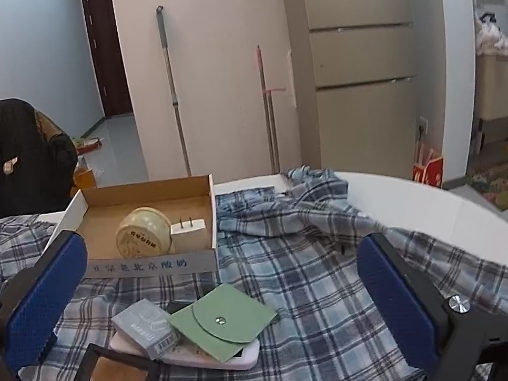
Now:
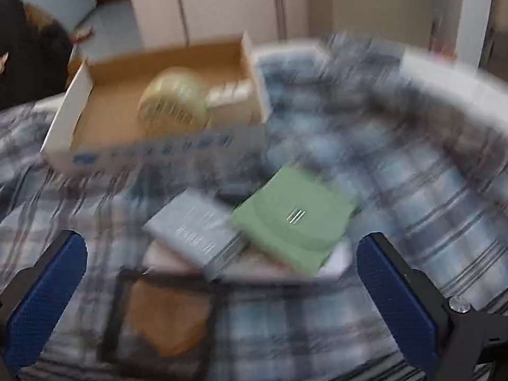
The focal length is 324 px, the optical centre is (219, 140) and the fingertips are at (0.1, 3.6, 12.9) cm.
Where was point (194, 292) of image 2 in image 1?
[140, 367]
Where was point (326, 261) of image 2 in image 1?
[239, 354]
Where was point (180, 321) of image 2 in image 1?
out of view
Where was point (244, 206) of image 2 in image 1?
[181, 311]
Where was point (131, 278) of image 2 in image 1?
[97, 353]
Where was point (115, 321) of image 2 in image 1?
out of view
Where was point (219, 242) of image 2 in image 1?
[160, 334]
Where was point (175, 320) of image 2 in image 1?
out of view
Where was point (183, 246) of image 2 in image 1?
[134, 334]
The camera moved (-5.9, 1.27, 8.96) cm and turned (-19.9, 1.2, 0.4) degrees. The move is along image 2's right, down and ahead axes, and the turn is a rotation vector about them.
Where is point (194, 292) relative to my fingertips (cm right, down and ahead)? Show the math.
In image 1: (140, 367)
Lens distortion: too large to triangulate
Depth ≈ 19.8 cm
Right of the camera ≈ -1.6 cm
Down from the camera ≈ 10.1 cm
Offset = (right, down, depth) - fingertips = (-1.6, 10.1, 19.8) - (0.1, 3.6, 12.9) = (-1.7, 6.5, 6.9) cm
Between the fingers? no
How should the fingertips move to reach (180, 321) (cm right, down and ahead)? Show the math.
In image 1: out of view, so can't triangulate
Depth ≈ 18.5 cm
Right of the camera ≈ -2.5 cm
Down from the camera ≈ 11.7 cm
Offset = (right, down, depth) - fingertips = (-2.5, 11.7, 18.5) - (0.1, 3.6, 12.9) = (-2.6, 8.1, 5.6) cm
Between the fingers? no
